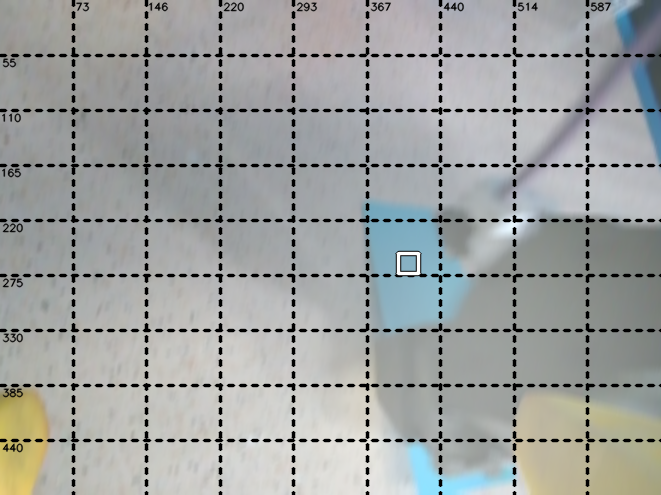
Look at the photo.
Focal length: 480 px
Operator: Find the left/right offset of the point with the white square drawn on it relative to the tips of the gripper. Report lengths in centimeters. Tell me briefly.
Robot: From here, 9.4 centimeters right.
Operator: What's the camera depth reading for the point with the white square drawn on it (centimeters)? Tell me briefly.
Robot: It's 34.5 centimeters away.
